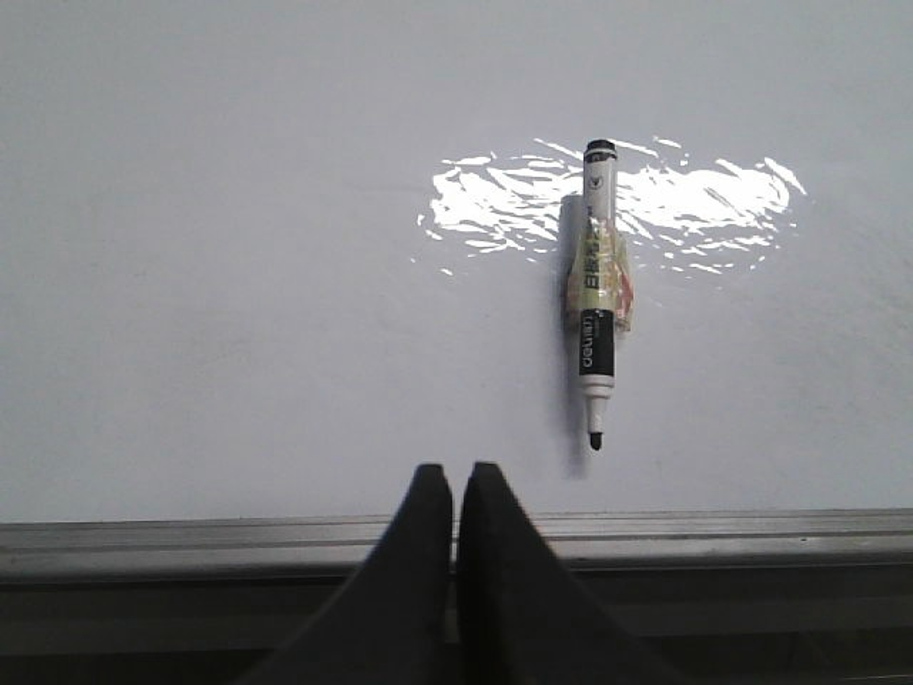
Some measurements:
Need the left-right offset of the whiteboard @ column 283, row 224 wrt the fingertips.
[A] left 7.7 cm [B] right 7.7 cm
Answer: A
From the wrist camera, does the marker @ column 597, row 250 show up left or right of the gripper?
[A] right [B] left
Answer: A
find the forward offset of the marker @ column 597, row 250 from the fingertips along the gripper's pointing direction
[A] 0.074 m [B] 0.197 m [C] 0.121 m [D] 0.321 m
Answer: B
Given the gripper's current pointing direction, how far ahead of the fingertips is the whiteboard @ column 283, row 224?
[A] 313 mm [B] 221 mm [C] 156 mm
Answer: B
